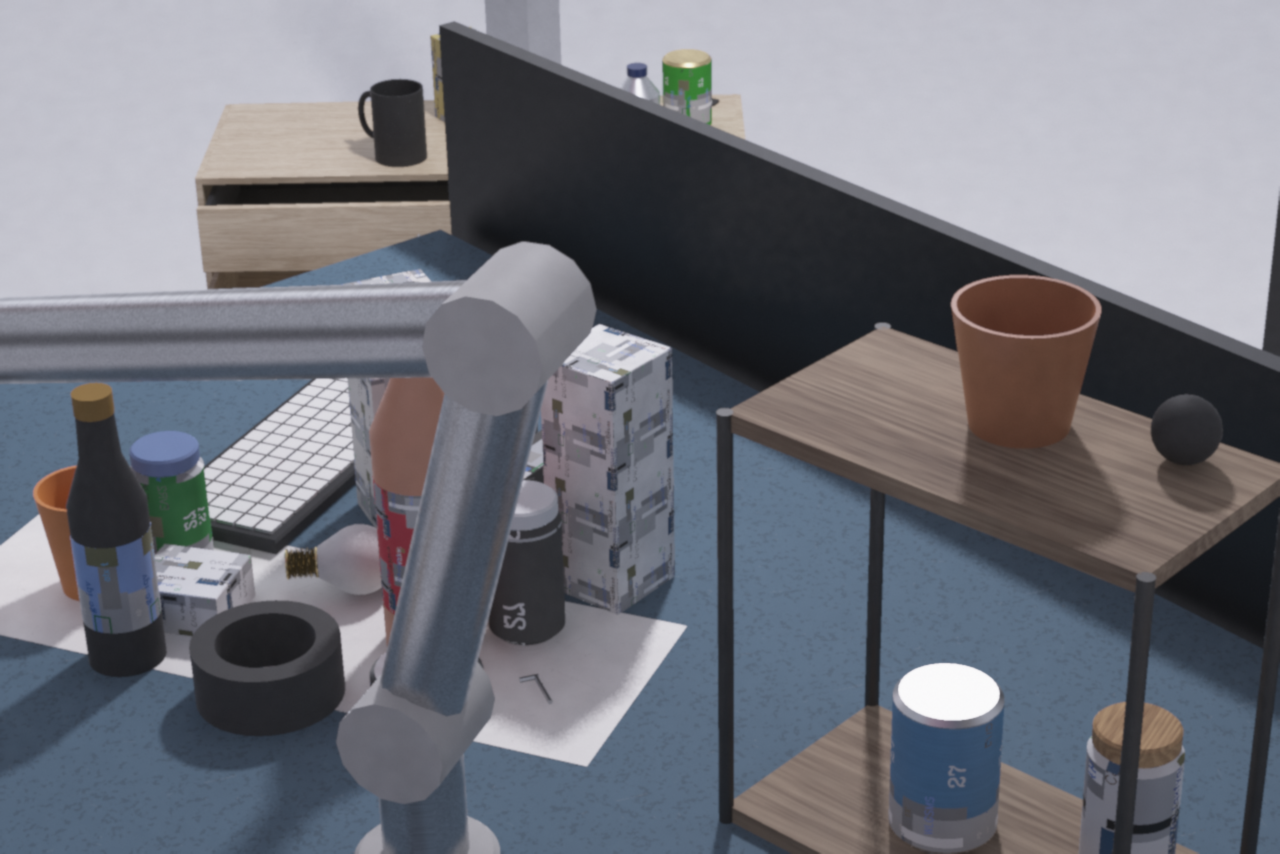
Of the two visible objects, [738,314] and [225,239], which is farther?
[225,239]

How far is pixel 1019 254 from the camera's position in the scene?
2.027 metres

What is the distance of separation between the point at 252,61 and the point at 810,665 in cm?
410.0

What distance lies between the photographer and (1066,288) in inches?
60.60

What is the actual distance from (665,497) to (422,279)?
277 millimetres

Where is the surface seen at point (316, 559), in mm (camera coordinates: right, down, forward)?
(-259, 106, 1976)

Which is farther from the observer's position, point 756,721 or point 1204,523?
point 756,721

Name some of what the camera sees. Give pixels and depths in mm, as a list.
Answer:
- cup (1023, 370): 1487 mm
- box (612, 467): 1899 mm

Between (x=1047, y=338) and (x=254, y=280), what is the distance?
246.8cm

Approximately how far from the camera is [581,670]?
6.208ft

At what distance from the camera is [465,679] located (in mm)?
1553

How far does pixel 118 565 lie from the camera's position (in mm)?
1851

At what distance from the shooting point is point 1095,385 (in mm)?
1984

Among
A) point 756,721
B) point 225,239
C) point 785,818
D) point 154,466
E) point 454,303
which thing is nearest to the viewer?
point 454,303

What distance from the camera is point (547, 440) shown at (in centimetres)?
193.4

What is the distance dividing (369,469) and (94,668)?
0.295 m

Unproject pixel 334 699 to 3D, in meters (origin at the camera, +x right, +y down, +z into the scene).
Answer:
(-0.229, 0.204, 1.848)

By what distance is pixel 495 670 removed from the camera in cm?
189.5
